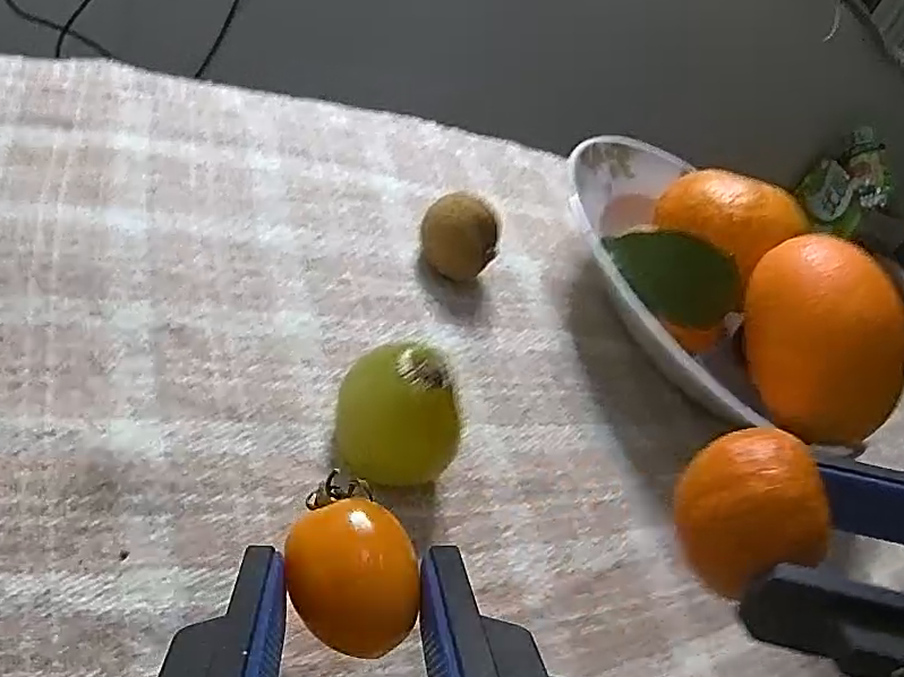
Prompt: If the photo were a map with north at the top, would the small brown fruit located at x=457, y=225 be north of the small orange tomato located at x=350, y=557?
Response: Yes.

Prompt: Suppose the small brown fruit located at x=457, y=225 and the small orange tomato located at x=350, y=557 were aligned directly in front of the lens, one behind the other. Which would be hidden, the small orange tomato located at x=350, y=557 or the small brown fruit located at x=457, y=225?
Response: The small brown fruit.

